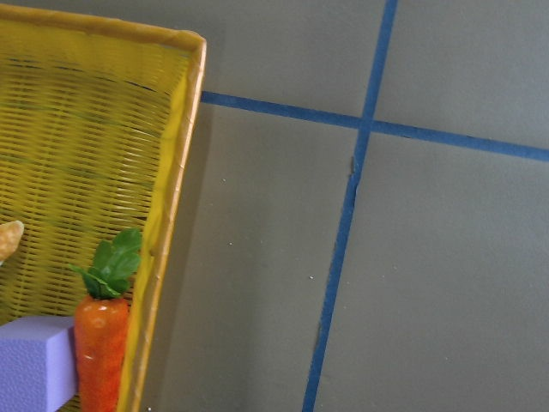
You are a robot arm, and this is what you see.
From this vantage point, how far off is the point at <475, 250> in mm? Leave out the unit.
Answer:
343
What's the camera's distance to the point at <527, 338> in mm? Leave out the unit.
Answer:
343
Quick sanity check: the point at <418, 393> more than 700 millimetres out from the camera?
Answer:
no
How far is the point at <527, 338> from the point at <47, 292> in mm? Leave out the unit.
Answer:
426
Quick one: depth of the point at <267, 112> in mm? Leave out the unit.
Answer:
349
How much farther into the scene does the point at <32, 256> lie than the point at <200, 39> in mm? Leave out the unit.
Answer:
70
